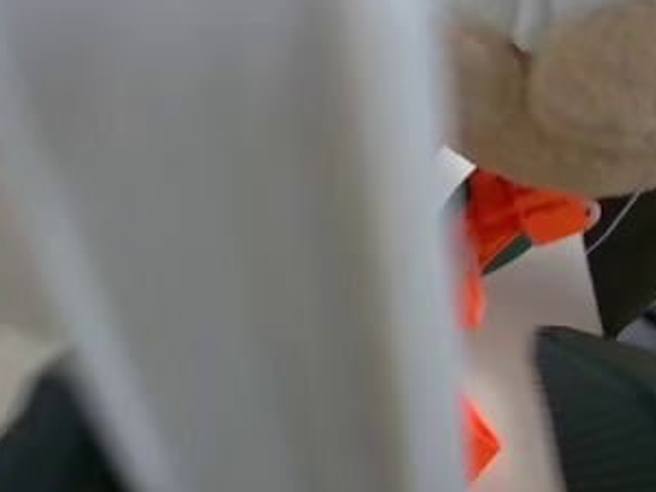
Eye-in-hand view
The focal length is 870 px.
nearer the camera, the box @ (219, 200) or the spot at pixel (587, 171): box @ (219, 200)
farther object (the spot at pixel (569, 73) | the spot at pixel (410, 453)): spot at pixel (569, 73)
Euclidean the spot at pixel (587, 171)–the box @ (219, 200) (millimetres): 135
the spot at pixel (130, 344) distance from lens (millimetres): 64
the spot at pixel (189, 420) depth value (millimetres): 66
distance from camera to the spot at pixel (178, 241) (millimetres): 62
